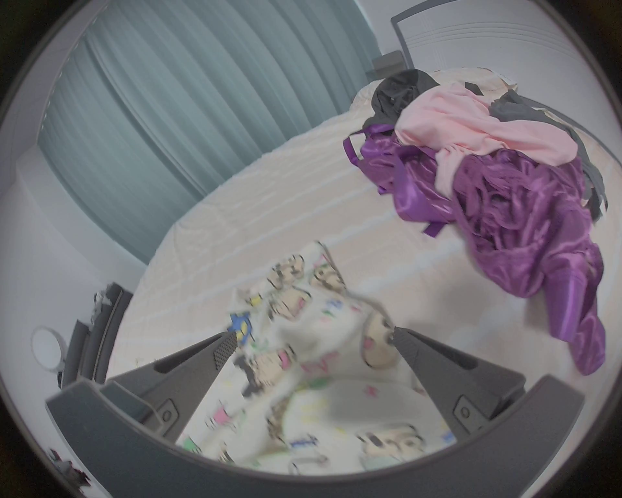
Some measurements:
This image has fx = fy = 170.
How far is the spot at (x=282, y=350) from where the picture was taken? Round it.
I'd say 12 cm.
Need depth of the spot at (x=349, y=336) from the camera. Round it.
Approximately 11 cm.
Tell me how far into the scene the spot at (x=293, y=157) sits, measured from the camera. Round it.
It's about 54 cm away.
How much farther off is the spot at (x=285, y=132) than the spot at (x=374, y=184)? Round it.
80 cm.
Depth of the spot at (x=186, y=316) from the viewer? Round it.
The depth is 26 cm.
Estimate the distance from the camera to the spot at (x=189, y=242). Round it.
Roughly 52 cm.
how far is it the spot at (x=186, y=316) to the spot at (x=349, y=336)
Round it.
The distance is about 31 cm.
